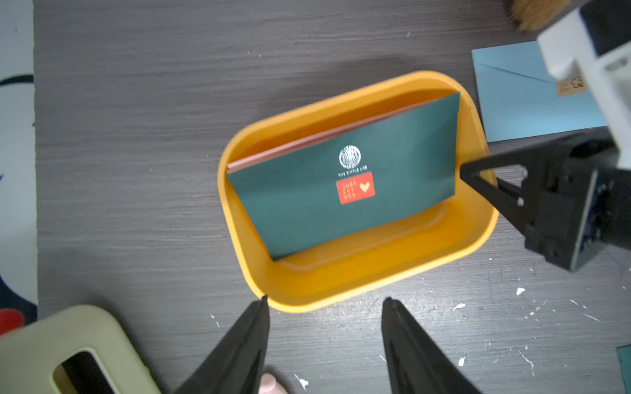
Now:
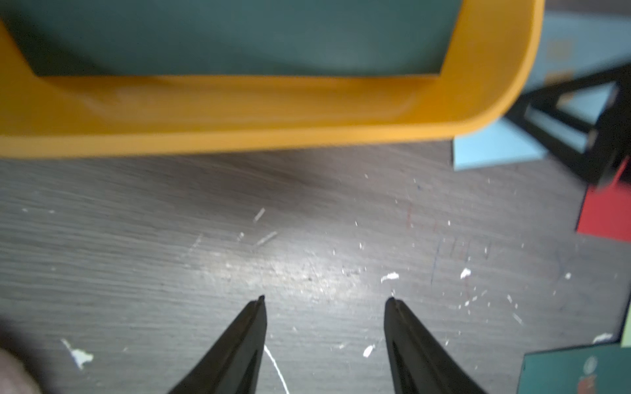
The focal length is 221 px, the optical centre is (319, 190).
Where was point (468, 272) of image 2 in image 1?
[523, 289]
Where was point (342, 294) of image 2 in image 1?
[429, 324]
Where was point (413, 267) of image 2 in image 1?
[474, 296]
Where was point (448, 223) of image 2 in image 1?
[489, 259]
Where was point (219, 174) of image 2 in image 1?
hidden
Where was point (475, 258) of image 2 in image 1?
[524, 277]
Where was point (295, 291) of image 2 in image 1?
hidden
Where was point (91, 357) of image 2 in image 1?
[307, 382]
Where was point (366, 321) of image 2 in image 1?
[452, 340]
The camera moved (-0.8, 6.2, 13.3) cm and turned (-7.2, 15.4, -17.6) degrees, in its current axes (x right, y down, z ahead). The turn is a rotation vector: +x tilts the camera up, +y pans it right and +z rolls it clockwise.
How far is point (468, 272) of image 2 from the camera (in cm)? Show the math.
In image 1: (523, 289)
Lens distortion: small
Corrected for the turn = (523, 289) rotated by (7.2, -15.4, 17.6) degrees = (401, 282)
Parallax in x = 401 - 468 = -67 px
Pixels from centre = 401 - 319 = 82 px
Depth = (focal length × move right - pixels from centre × move ahead) / parallax = (221 × (-0.8) - 82 × 13.3) / (-67) = (-176.8 - 1090.6) / (-67) = -1267.4 / (-67) = 18.9 cm
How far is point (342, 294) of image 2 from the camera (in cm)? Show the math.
In image 1: (429, 324)
Lens distortion: small, but non-square pixels can throw off triangulation
Depth by eye ≈ 16.7 cm
